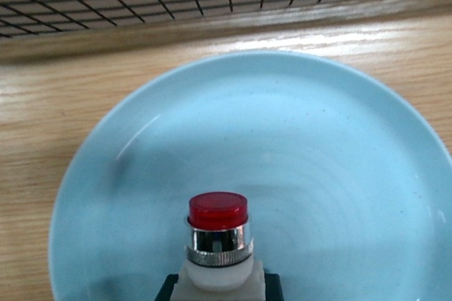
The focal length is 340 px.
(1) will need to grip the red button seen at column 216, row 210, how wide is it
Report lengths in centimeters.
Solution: 2.3 cm
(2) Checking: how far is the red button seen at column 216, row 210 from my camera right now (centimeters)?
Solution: 13.0 cm
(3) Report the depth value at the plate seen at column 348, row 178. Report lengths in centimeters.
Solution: 17.0 cm
